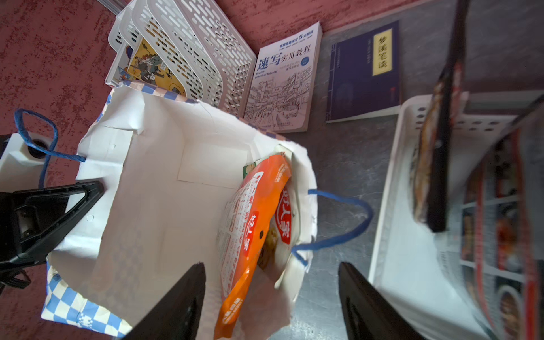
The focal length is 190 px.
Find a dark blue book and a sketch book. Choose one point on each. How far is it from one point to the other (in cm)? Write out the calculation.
Dark blue book: at (363, 95), depth ~ 36.6 cm
Sketch book: at (284, 76), depth ~ 49.5 cm
Offset in the image plane ~ 16.8 cm
Depth offset = 49.5 - 36.6 = 12.9 cm
Straight-line distance = sqrt(offset in the image plane**2 + depth offset**2) = sqrt(16.8**2 + 12.9**2) = 21.2 cm
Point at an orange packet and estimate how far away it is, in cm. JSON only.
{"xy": [250, 209], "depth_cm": 17.3}
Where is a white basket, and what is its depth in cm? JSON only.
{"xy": [407, 276], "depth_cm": 26.7}
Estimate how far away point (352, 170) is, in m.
0.348
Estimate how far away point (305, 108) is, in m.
0.426
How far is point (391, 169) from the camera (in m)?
0.244
